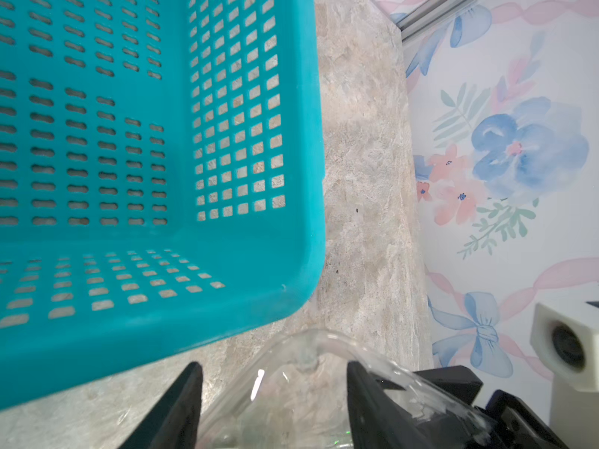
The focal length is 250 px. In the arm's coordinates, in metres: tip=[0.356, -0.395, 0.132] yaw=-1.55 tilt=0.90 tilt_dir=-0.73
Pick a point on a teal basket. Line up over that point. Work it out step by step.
Teal basket: pixel (122, 152)
Spot straight below the gripper: (174, 323)
Error right in the image: about -0.041 m
Error up in the image: about 0.107 m
Image right, in the arm's axes = (cos(yaw), sin(yaw)) = (cos(-1.55), sin(-1.55)) = (0.021, -1.000)
Image up, in the arm's axes = (-sin(yaw), cos(yaw)) = (1.000, 0.021)
Move = error right * image right + error up * image up = -0.041 * (0.021, -1.000) + 0.107 * (1.000, 0.021) = (0.106, 0.043) m
Goal = tip + move = (0.356, -0.395) + (0.106, 0.043) = (0.462, -0.352) m
Length of the move = sqrt(0.106^2 + 0.043^2) = 0.114 m
Lined up already (within 0.02 m)? 0.114 >= 0.02, so no
